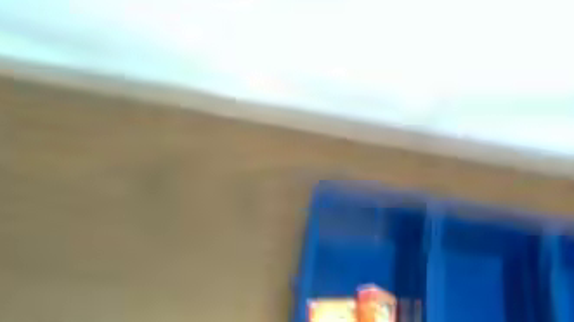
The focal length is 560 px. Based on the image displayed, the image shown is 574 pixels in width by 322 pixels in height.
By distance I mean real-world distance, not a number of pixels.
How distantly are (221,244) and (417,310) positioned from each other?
17.6 centimetres

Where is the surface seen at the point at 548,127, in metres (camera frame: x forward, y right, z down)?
(0.496, 0.241, -0.031)

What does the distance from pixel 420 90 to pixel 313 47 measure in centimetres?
10.2

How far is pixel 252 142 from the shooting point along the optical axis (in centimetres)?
54.8

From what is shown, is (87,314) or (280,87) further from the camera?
(280,87)

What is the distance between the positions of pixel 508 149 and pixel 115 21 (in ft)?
1.24

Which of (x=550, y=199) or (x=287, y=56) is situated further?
(x=550, y=199)

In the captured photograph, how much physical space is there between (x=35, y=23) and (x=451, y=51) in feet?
1.15

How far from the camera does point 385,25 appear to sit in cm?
42.7

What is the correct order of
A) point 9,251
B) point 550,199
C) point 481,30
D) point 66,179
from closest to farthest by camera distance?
point 481,30 < point 9,251 < point 66,179 < point 550,199

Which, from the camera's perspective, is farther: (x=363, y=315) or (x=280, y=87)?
(x=280, y=87)

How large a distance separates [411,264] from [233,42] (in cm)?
23.6

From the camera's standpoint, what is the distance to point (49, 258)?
1.520ft

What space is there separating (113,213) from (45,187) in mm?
62

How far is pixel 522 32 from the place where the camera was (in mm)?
411

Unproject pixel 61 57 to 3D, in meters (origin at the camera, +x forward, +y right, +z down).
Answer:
(0.533, -0.205, -0.095)

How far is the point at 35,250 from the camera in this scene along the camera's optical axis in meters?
0.47

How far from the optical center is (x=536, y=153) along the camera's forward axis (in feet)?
1.75

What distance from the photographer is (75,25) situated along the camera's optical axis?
48.9 centimetres

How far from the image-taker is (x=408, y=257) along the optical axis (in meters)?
0.47

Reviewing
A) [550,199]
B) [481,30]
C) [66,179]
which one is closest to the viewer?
[481,30]

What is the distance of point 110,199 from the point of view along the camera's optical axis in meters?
0.50

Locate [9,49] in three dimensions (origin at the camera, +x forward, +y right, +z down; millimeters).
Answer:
(536, -253, -103)
